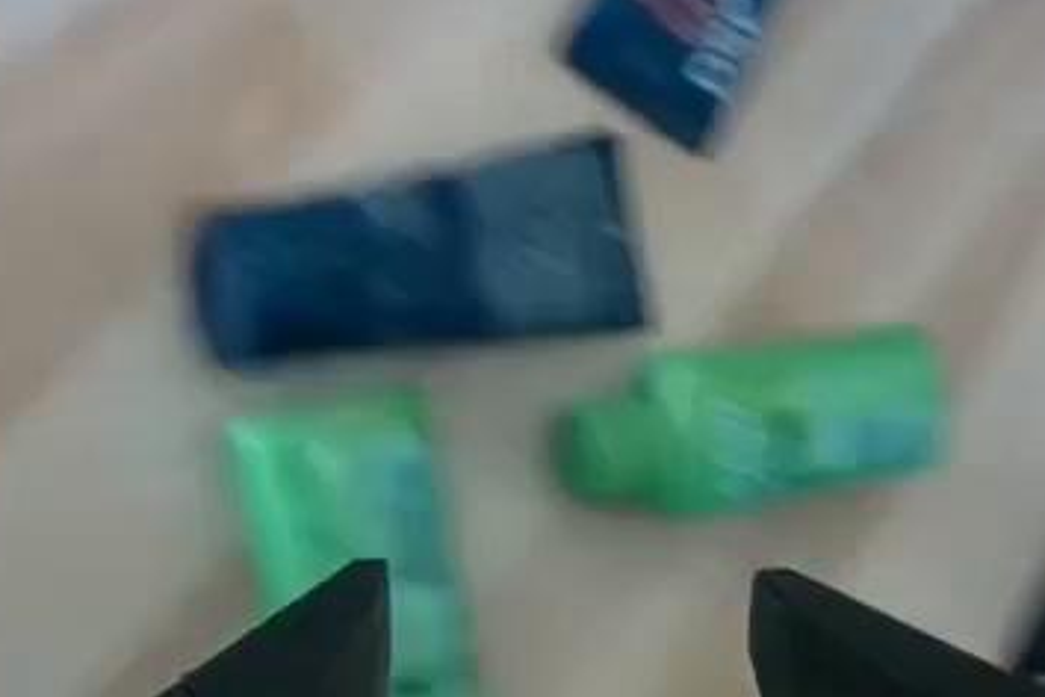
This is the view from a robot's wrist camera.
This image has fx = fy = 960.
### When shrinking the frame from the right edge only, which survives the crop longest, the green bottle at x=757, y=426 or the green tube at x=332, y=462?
The green tube

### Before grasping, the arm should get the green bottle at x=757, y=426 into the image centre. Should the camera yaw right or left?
Right

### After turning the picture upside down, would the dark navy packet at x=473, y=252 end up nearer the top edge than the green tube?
No

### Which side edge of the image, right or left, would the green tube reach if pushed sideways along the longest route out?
Right

